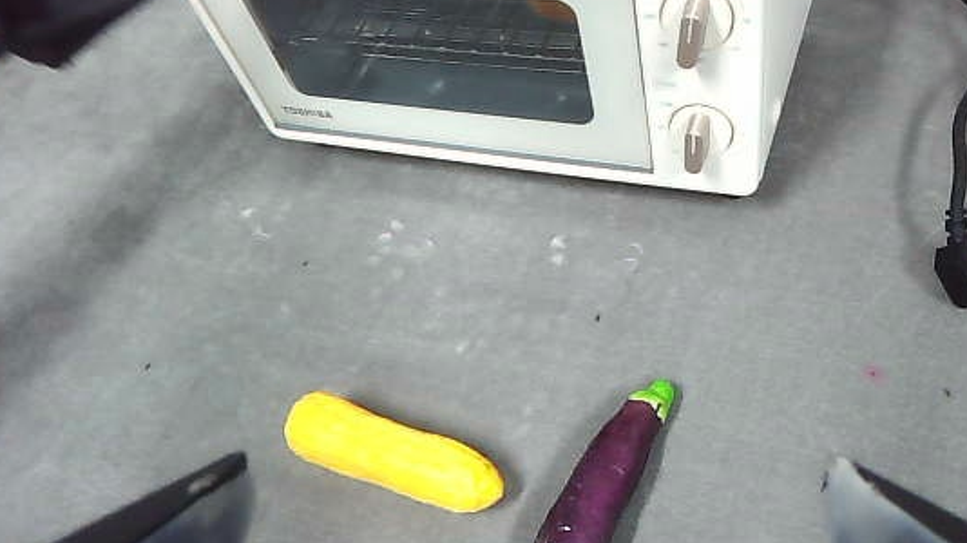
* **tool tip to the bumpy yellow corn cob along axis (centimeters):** 26.0
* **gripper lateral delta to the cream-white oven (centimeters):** left by 2.7
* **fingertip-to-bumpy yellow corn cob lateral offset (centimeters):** left by 7.8
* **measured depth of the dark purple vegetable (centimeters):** 38.5
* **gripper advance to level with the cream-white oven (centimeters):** 37.6
